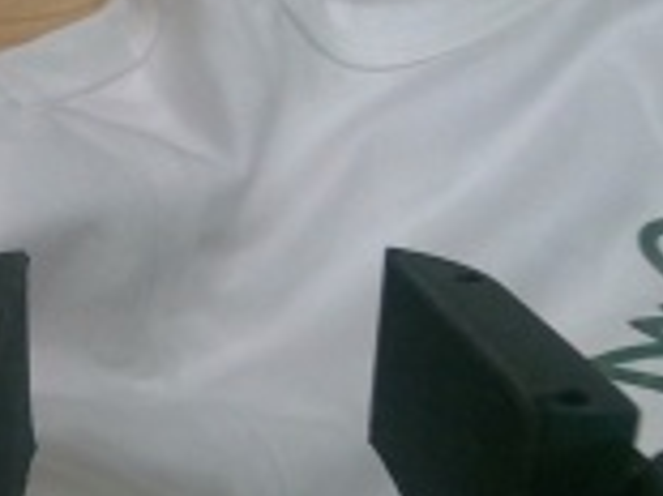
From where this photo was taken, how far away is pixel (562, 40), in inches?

Around 8.3 in.

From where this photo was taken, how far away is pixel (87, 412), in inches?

Around 5.3 in.

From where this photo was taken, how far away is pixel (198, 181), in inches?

Around 6.6 in.

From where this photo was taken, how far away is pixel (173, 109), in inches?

Around 7.0 in.

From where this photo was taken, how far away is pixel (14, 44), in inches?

Around 6.9 in.

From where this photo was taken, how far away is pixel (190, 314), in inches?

Around 6.2 in.

